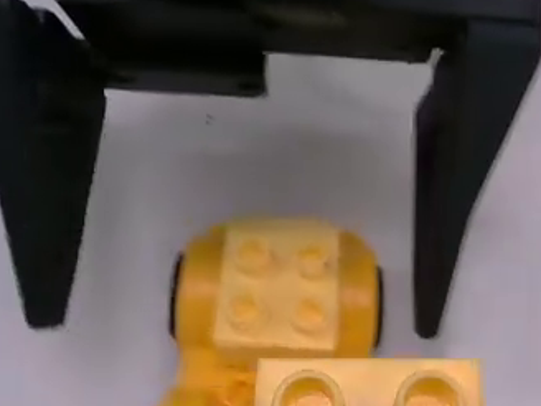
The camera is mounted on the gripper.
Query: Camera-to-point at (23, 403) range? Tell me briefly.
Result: About 19.7 centimetres from the camera.
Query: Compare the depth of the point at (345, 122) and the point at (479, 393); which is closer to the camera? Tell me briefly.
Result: the point at (479, 393)
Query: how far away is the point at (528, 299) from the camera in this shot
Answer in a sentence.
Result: The depth is 21.4 centimetres.
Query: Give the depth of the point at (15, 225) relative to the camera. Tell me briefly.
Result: 15.9 centimetres.
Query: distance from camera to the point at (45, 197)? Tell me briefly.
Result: Roughly 16.2 centimetres.
